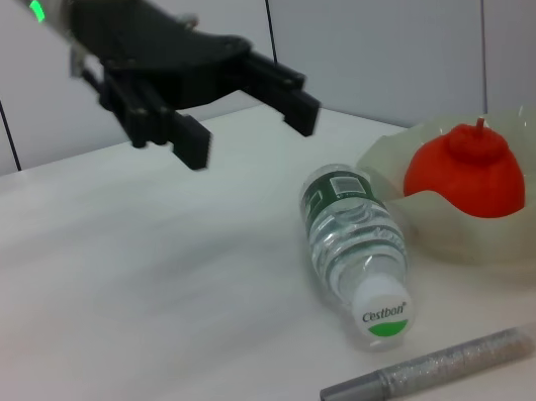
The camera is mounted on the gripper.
Is the bottle too wide to fit between the fingers when they open to 0.08 m?
A) Yes B) No
Answer: B
Which way sideways should the bottle move so that it sits halfway across the photo horizontally?
A) left B) right
Answer: A
